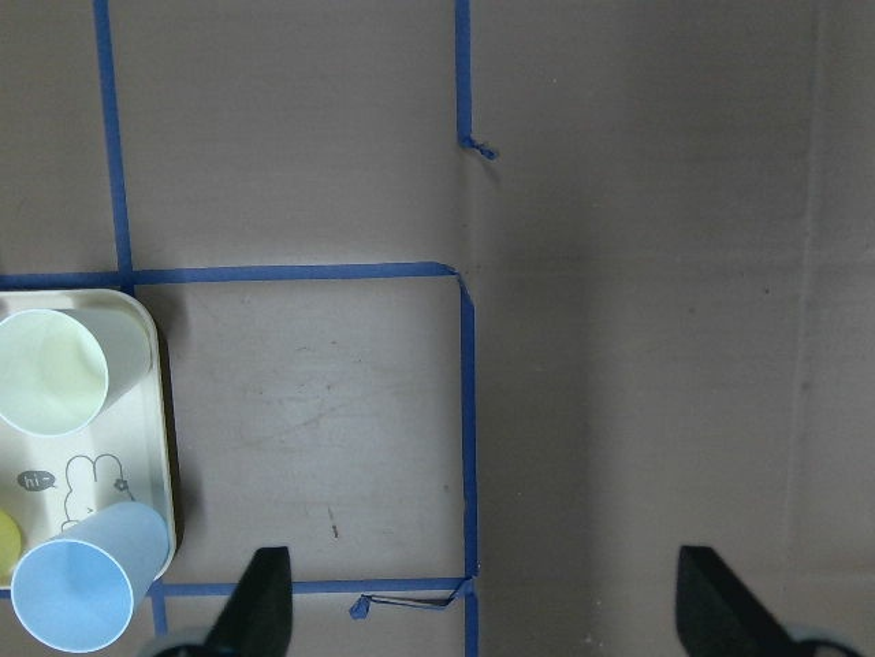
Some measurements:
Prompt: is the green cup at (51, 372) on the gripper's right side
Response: No

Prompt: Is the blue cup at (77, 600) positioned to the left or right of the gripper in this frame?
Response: Left

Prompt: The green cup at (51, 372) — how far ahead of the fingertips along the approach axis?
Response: 0.287 m

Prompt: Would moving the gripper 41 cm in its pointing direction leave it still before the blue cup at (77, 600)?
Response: No

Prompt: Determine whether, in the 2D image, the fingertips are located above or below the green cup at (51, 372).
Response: Below

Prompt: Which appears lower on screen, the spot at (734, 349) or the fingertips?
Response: The fingertips

